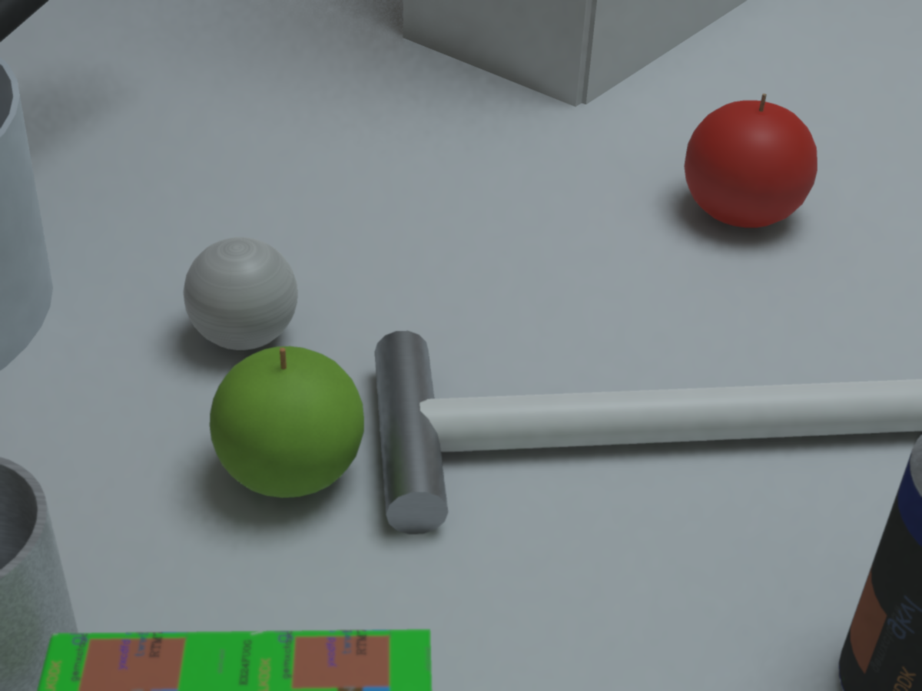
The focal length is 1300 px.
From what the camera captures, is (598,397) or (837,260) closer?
(598,397)

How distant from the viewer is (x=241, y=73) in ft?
2.924

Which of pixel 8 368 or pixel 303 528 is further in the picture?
pixel 8 368

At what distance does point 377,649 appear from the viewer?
0.324m

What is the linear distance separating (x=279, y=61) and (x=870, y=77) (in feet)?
1.369

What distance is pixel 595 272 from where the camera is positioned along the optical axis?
0.725 metres

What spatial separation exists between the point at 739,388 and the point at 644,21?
367 mm

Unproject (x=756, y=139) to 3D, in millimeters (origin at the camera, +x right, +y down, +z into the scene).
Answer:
(164, -114, 718)

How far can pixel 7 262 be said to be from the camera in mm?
623

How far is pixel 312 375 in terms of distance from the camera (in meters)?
0.555

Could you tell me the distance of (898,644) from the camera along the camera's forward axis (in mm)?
464

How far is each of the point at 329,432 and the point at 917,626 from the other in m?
0.244

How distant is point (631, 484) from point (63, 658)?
0.330 metres

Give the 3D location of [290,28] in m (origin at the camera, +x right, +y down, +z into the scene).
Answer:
(-0.125, -0.231, 0.946)

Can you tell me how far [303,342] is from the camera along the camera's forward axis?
0.668 metres

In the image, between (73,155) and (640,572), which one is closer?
(640,572)

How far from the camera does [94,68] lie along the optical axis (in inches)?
35.02
